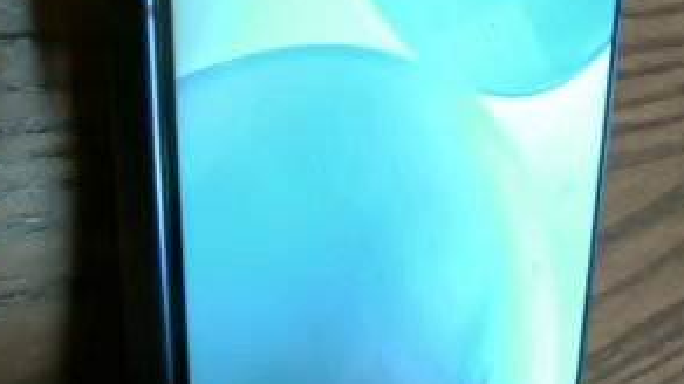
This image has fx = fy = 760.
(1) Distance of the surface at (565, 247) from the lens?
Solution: 111 millimeters
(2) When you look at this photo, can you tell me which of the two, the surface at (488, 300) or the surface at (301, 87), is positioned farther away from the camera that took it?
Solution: The surface at (488, 300)
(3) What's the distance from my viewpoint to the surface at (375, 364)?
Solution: 93 millimeters
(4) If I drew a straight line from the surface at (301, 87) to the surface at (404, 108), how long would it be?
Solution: 14 millimeters
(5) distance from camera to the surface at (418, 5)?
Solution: 87 millimeters
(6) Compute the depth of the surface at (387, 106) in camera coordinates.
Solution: 87 millimeters
